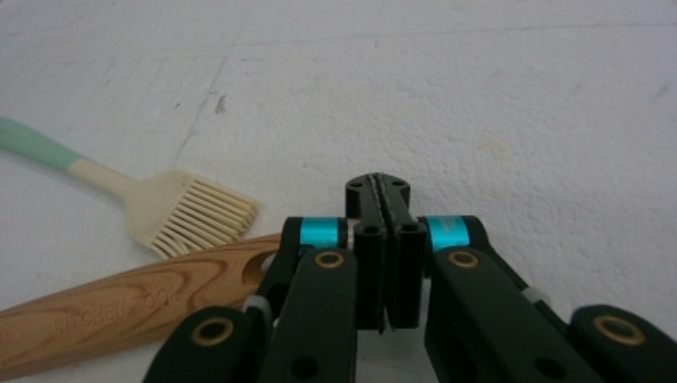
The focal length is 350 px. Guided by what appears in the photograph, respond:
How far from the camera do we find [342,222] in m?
0.08

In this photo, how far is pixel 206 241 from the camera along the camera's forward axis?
4.65 inches

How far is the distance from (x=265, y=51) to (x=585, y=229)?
14.9 cm

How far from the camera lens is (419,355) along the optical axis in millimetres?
91

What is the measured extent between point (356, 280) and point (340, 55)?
0.12 meters

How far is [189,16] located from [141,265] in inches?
5.94

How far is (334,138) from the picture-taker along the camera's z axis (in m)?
0.13

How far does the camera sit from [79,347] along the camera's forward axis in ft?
0.35

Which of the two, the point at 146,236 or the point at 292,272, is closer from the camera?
the point at 292,272

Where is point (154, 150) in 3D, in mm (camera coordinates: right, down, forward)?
(-83, -18, 156)

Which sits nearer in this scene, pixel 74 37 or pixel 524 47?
pixel 524 47

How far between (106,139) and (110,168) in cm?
2.1

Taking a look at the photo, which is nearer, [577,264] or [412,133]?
[577,264]

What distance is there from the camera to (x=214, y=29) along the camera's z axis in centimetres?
18.9

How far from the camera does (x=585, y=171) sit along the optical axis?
10.3 cm

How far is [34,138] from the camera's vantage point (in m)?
0.17

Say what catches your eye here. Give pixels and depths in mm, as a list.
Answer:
- brush [163,206]: 130 mm

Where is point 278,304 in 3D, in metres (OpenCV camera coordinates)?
(-0.012, 0.022, 0.068)
